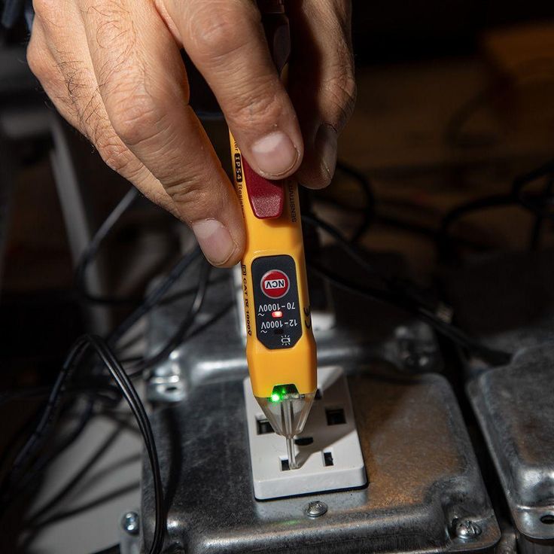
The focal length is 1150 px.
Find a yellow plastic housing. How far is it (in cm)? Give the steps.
Position in the image: (277, 244)
Endpoints: (229, 133), (286, 384)
Size in pixels = √((286 - 229)² + (384 - 133)²) = 257 px
Actual size ≈ 7.6 cm
Depth = focal length × actual size / size in pixels = 1150 × 7.6 / 257 = 34.0 cm
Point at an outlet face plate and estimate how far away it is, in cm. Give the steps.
Position in the image: (312, 445)
Endpoints: (254, 487), (351, 410)
Size in pixels = √((351 - 254)² + (487 - 410)²) = 124 px
Actual size ≈ 4.0 cm
Depth = focal length × actual size / size in pixels = 1150 × 4.0 / 124 = 37.1 cm
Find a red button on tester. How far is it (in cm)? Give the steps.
Position in the image: (263, 193)
Endpoints: (242, 156), (278, 217)
Size in pixels = √((278 - 242)² + (217 - 156)²) = 71 px
Actual size ≈ 2.0 cm
Depth = focal length × actual size / size in pixels = 1150 × 2.0 / 71 = 32.4 cm
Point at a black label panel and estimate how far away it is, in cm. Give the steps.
Position in the image: (276, 302)
Endpoints: (272, 256), (281, 348)
Size in pixels = √((281 - 272)² + (348 - 256)²) = 92 px
Actual size ≈ 2.7 cm
Depth = focal length × actual size / size in pixels = 1150 × 2.7 / 92 = 33.8 cm
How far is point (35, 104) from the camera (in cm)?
47.1
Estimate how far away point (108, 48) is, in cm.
32.0
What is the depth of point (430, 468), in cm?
36.4
